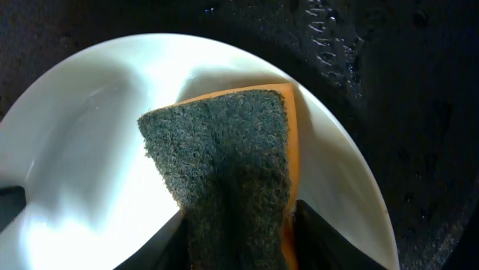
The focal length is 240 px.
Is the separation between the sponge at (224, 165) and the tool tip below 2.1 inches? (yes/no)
Yes
